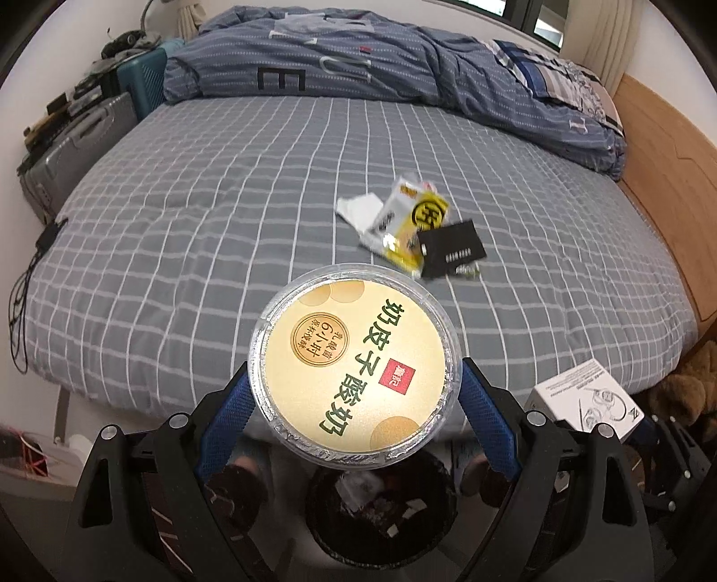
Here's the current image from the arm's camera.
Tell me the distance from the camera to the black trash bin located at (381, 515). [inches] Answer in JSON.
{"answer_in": 18.6}
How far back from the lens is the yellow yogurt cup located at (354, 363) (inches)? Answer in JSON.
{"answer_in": 4.0}
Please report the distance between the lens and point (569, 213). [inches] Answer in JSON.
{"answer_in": 19.6}
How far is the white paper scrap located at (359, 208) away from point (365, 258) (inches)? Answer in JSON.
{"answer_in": 3.2}
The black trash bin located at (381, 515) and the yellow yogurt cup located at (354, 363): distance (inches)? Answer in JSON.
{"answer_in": 23.7}
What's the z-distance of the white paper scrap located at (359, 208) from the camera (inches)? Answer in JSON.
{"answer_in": 14.7}
